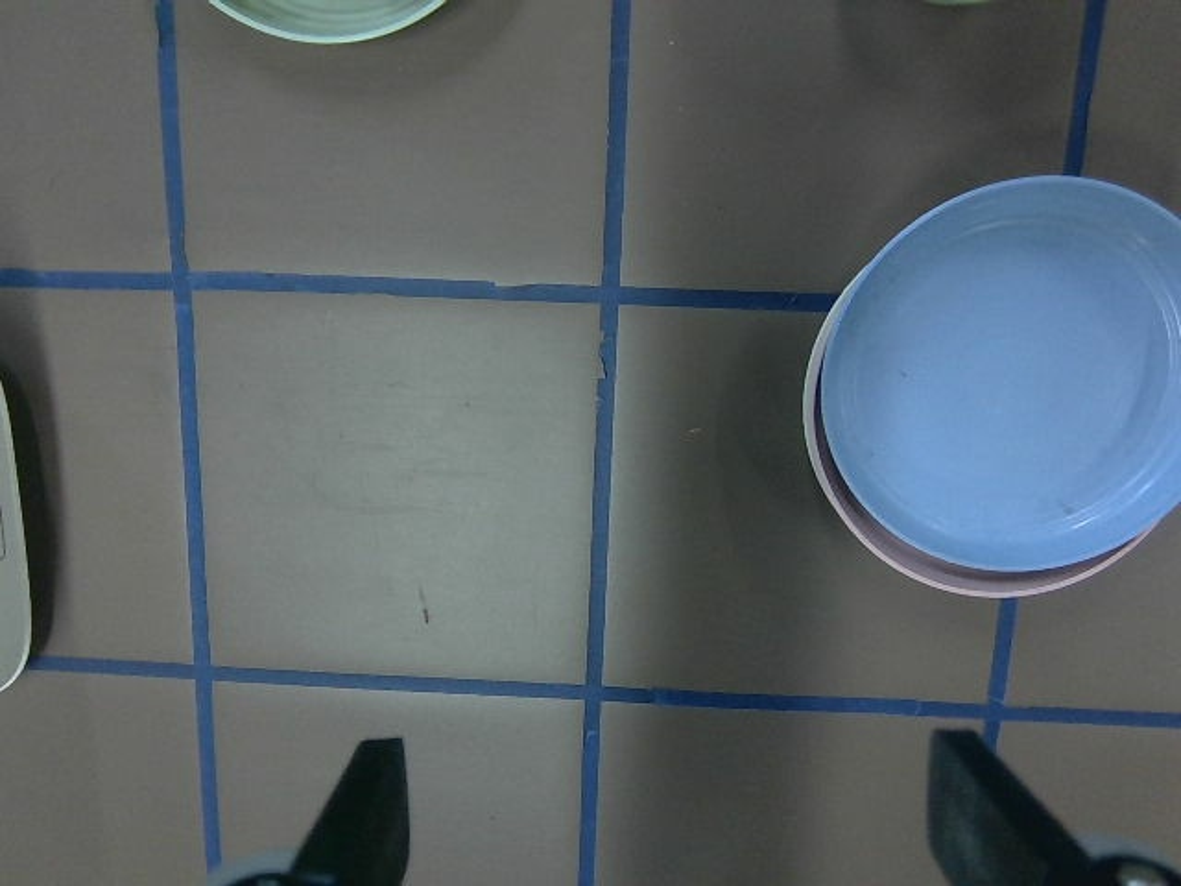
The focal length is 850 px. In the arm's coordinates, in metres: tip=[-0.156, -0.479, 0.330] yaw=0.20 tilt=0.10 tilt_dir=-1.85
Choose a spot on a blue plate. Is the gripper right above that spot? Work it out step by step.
Blue plate: at (1002, 373)
Spot straight below the gripper: (642, 435)
Error right in the picture ≈ 0.198 m
Error up in the picture ≈ 0.035 m
Picture right, in the arm's axes = (cos(yaw), sin(yaw)) = (cos(0.20), sin(0.20)) = (0.980, 0.199)
Picture up, in the arm's axes = (-sin(yaw), cos(yaw)) = (-0.199, 0.980)
Move = error right · picture right + error up · picture up = 0.198 · (0.980, 0.199) + 0.035 · (-0.199, 0.980) = (0.187, 0.074) m
Target = tip + move = (-0.156, -0.479) + (0.187, 0.074) = (0.031, -0.405) m
Distance to move = √(0.187² + 0.074²) = 0.201 m
Lined up (within 0.02 m)? 0.201 ≥ 0.02, so no
